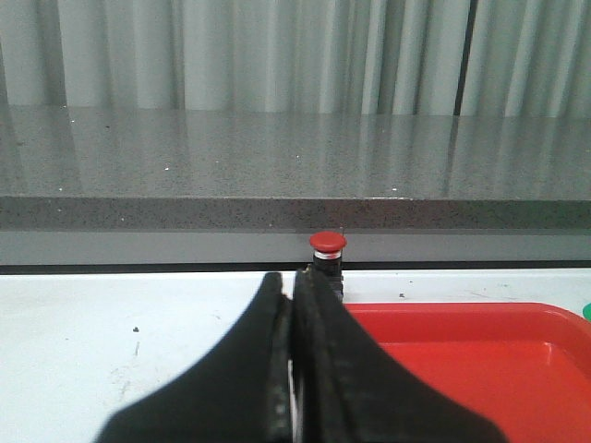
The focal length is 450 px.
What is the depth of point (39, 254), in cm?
53.4
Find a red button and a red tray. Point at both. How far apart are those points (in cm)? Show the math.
Red button: pixel (327, 240), depth ≈ 46.1 cm
Red tray: pixel (512, 362), depth ≈ 40.3 cm
Gap across the image ≈ 18.8 cm
Depth gap = 46.1 - 40.3 = 5.8 cm
Distance = √(gap across the image² + depth gap²) = √(18.8² + 5.8²) = 19.7 cm
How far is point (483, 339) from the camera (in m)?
0.427
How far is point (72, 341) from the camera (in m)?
0.419
